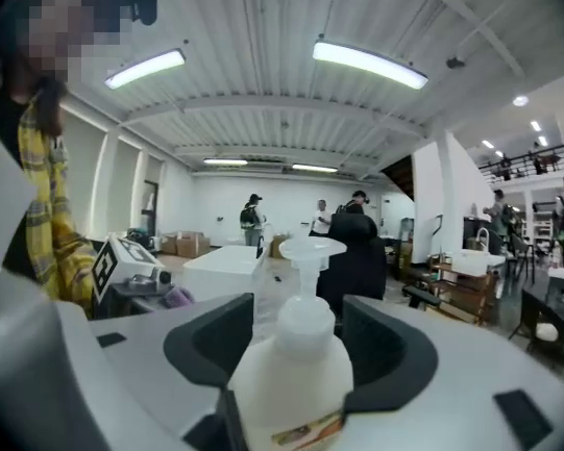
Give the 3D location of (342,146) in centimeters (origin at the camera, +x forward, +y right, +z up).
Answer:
(334.9, 143.4, 190.6)

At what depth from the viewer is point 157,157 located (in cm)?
360.5

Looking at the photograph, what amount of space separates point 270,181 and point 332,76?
378.1cm

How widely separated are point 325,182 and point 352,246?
4.42 metres

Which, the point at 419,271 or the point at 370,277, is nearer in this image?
the point at 370,277

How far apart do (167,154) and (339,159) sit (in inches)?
193.93

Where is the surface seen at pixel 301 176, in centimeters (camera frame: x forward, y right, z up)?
(476.9, 61.4, 154.2)

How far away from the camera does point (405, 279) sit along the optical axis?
8.299 feet

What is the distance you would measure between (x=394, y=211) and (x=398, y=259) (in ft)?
9.11

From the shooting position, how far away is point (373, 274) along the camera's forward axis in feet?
2.97

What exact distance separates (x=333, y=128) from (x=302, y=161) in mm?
1679

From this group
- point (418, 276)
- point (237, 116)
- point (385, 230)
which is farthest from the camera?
point (385, 230)

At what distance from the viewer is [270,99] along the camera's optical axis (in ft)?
6.44

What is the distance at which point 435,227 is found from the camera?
2237 mm

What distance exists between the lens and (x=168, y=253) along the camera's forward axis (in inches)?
159.78

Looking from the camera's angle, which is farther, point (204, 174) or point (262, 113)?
point (204, 174)

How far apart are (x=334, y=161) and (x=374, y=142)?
45.50 inches

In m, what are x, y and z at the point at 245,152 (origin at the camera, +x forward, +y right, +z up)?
(3.767, -0.953, 1.858)

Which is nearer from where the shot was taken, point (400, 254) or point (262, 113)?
point (262, 113)

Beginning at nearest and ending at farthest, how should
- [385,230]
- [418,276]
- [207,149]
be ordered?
[418,276] < [207,149] < [385,230]

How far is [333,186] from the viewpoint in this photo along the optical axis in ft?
16.33

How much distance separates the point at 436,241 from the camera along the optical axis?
217.3cm

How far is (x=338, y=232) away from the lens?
947 mm
